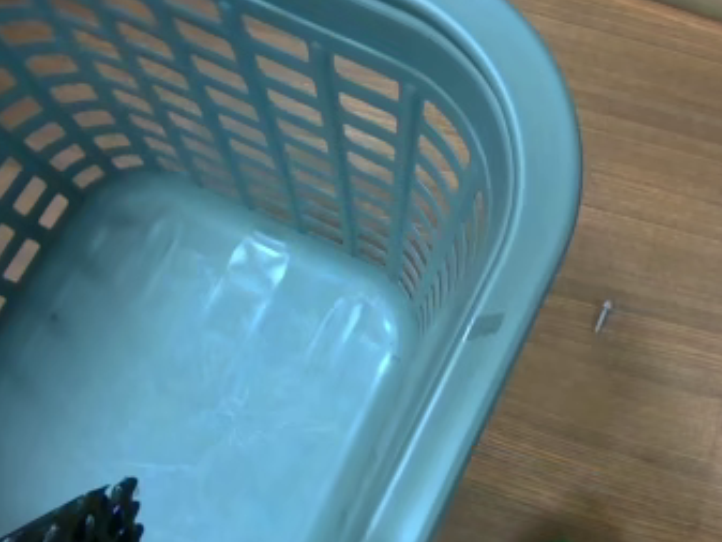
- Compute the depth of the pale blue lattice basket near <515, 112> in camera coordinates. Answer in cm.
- It's 18.8 centimeters away.
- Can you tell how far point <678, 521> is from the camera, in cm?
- Depth: 41.0 centimeters.
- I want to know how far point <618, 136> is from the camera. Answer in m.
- It's about 0.478 meters away.
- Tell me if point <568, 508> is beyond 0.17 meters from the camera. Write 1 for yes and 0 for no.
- 1
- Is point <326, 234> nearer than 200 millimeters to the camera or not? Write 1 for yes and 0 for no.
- 0
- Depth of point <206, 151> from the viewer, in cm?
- The depth is 39.4 centimeters.
